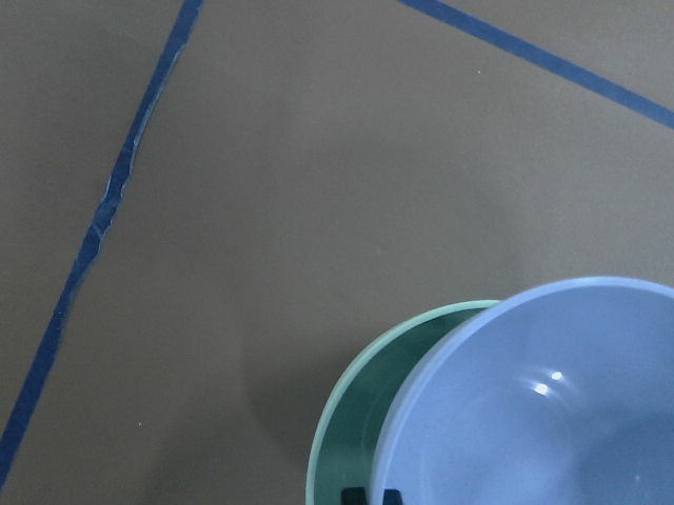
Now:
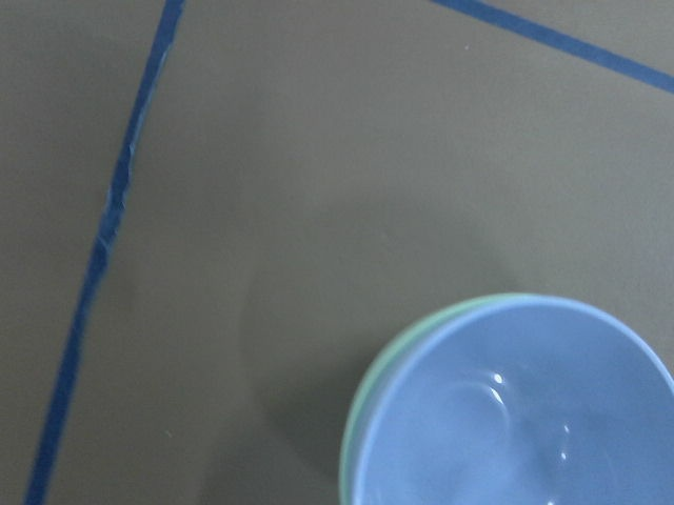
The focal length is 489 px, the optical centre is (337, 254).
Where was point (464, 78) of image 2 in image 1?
[474, 102]
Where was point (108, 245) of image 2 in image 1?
[102, 233]
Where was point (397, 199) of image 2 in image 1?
[394, 216]
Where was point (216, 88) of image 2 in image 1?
[224, 90]
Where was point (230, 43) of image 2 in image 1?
[242, 47]
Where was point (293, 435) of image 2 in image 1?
[265, 443]
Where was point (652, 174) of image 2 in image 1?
[658, 215]
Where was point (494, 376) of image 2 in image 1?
moved
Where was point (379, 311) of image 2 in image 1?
[365, 327]
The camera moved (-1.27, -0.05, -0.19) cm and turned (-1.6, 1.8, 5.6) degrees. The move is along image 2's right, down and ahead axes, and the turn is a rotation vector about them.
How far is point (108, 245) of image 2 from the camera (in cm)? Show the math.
In image 1: (102, 233)
Lens distortion: small
With the camera's turn undone = (102, 233) rotated by (1.6, -1.8, -5.6) degrees = (81, 243)
Disparity in x = 81 - 108 = -27 px
Pixels from centre = 81 - 337 = -256 px
Depth = (focal length * move right - pixels from centre * move ahead) / disparity = (489 * (-1.27) - (-256) * (-0.19)) / (-27) = (-621.03 - 48.64) / (-27) = -669.67 / (-27) = 24.8 cm
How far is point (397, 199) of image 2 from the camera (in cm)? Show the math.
In image 1: (394, 216)
Lens distortion: small
With the camera's turn undone = (394, 216) rotated by (1.6, -1.8, -5.6) degrees = (374, 198)
Disparity in x = 374 - 397 = -23 px
Pixels from centre = 374 - 337 = 37 px
Depth = (focal length * move right - pixels from centre * move ahead) / disparity = (489 * (-1.27) - 37 * (-0.19)) / (-23) = (-621.03 - (-7.03)) / (-23) = -614 / (-23) = 26.7 cm
